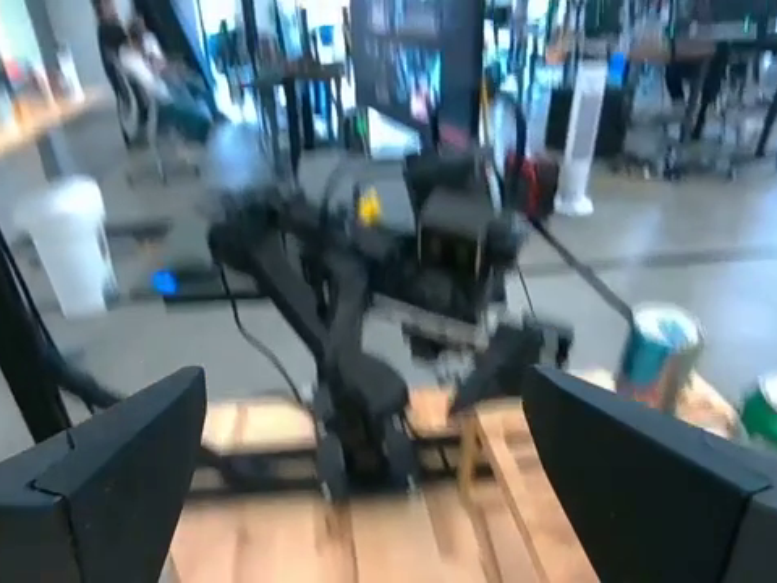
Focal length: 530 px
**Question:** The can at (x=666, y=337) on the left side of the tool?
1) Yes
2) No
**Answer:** 2

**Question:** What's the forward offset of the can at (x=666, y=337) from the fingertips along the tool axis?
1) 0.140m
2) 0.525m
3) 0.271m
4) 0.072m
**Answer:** 3

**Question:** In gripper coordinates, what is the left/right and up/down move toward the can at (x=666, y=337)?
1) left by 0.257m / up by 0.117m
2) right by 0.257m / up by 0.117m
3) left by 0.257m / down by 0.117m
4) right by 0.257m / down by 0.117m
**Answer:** 4

